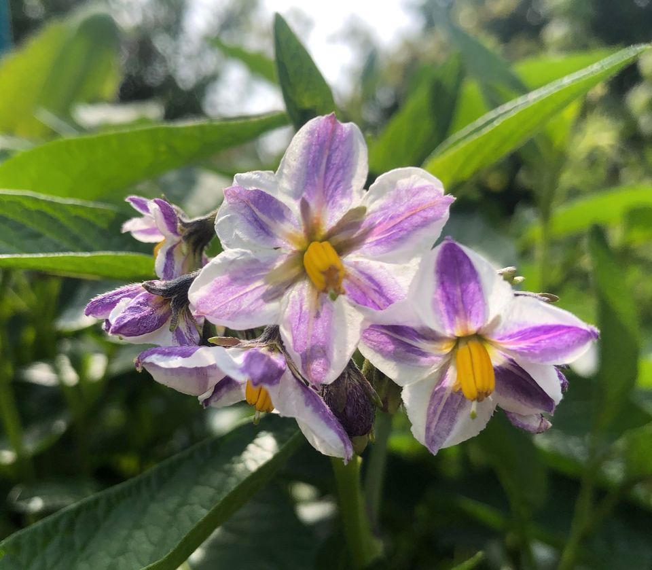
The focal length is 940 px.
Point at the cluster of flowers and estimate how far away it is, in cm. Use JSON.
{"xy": [339, 302], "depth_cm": 13.7}
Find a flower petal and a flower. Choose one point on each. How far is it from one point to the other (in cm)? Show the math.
Flower petal: pixel (325, 167), depth ~ 13.6 cm
Flower: pixel (319, 245), depth ~ 13.9 cm
Offset in the image plane ~ 1.1 cm
Depth offset = 13.9 - 13.6 = 0.3 cm
Total distance = sqrt(offset in the image plane**2 + depth offset**2) = sqrt(1.1**2 + 0.3**2) = 1.1 cm
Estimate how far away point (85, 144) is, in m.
0.176
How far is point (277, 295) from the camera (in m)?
0.138
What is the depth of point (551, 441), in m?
0.215
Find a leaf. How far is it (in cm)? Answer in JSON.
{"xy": [614, 330], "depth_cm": 17.6}
